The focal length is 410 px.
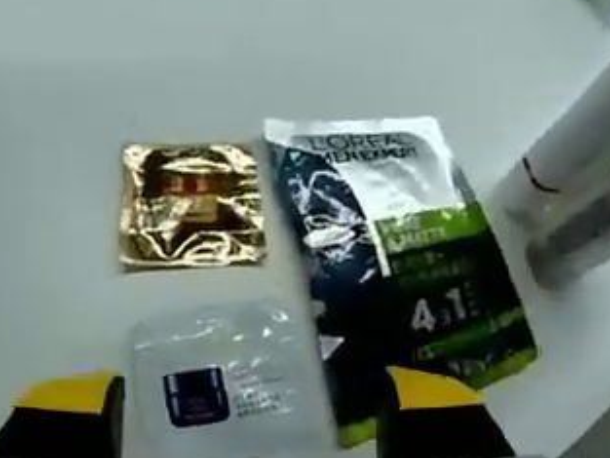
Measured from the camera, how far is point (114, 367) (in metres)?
0.142

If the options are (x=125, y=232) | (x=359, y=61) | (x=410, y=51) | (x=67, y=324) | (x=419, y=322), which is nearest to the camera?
(x=67, y=324)

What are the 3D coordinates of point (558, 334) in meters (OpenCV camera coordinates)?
(0.159, 0.067, 0.216)

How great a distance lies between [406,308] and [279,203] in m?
0.078

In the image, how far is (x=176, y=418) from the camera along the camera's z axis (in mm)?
142

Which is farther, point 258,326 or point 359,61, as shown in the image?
point 359,61

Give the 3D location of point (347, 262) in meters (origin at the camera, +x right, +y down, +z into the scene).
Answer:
(0.020, 0.015, 0.189)

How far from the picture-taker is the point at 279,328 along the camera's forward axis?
0.559 feet

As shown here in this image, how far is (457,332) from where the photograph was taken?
0.190 metres

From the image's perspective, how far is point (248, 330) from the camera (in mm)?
166

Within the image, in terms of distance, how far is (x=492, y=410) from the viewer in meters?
0.182

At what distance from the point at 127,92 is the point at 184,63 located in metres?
0.040

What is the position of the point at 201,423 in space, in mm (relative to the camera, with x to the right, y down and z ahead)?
(-37, 76, 144)

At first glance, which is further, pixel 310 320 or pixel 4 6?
pixel 4 6

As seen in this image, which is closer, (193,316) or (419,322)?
(193,316)

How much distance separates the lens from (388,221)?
0.668ft

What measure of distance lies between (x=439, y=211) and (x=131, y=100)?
175 mm

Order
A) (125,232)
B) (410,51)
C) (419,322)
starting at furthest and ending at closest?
(410,51)
(419,322)
(125,232)

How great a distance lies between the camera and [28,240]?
0.150m

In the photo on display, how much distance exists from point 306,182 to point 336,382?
9.5cm

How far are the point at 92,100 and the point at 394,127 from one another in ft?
0.568

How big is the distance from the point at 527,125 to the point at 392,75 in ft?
0.426

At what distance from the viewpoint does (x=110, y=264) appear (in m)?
0.159
